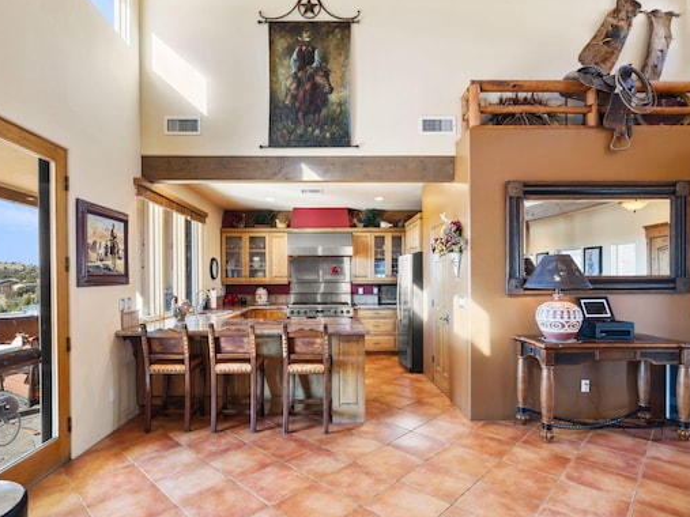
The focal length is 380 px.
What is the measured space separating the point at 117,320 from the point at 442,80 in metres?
4.01

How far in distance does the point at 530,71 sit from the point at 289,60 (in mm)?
2516

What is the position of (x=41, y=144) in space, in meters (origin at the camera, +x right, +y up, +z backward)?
(-2.05, 0.77, -2.47)

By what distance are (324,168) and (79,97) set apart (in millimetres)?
2171

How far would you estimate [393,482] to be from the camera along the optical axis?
2.51 m

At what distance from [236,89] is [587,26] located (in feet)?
12.2

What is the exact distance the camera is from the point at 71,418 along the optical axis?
2.73 metres

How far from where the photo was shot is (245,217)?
705 centimetres

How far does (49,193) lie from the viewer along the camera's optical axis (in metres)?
2.62

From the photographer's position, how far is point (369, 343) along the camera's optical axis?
6.58 m

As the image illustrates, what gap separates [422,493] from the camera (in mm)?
2385

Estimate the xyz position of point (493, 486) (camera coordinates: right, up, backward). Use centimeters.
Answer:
(96, -148, -247)

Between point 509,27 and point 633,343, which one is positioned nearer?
point 633,343

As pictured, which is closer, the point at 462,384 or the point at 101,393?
the point at 101,393

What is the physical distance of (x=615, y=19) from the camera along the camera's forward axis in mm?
3987

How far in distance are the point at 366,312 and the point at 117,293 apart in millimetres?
4190

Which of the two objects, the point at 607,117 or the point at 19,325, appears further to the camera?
the point at 607,117

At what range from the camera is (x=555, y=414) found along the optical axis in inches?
140

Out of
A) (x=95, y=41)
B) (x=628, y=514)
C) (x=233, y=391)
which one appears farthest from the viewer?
(x=233, y=391)

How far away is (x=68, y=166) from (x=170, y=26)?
2083mm

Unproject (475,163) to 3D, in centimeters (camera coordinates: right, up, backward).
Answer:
(121, 88, -359)

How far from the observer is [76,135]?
9.22 feet

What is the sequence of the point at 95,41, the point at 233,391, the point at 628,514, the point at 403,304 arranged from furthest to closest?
the point at 403,304 → the point at 233,391 → the point at 95,41 → the point at 628,514
